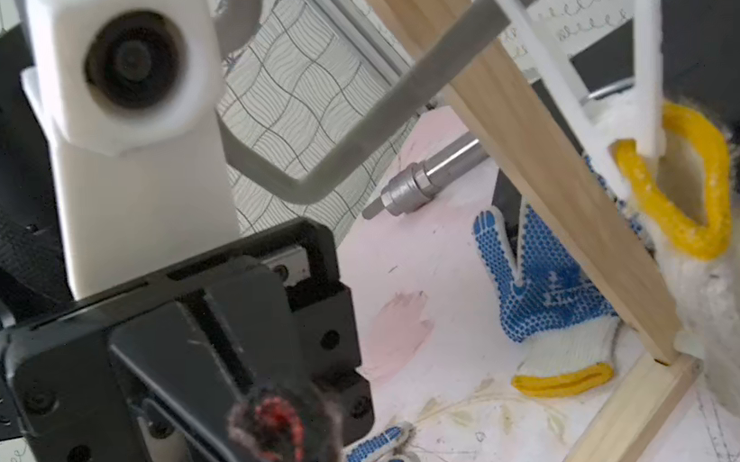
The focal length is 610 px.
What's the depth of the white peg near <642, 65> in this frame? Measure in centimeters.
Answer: approximately 18.9 cm
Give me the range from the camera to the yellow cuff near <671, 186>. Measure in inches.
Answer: approximately 7.5 in
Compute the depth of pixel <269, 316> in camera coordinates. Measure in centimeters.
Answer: approximately 14.7 cm
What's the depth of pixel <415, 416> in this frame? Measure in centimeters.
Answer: approximately 52.3 cm
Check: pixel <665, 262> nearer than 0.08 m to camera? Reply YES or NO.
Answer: NO
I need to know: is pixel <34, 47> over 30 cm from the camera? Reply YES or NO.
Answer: NO
